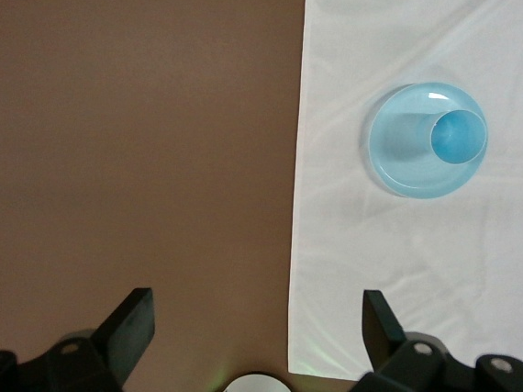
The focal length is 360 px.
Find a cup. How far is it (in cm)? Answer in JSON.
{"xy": [460, 135], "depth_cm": 51.4}
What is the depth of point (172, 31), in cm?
55.2
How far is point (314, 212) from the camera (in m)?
0.603
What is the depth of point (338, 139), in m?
0.575
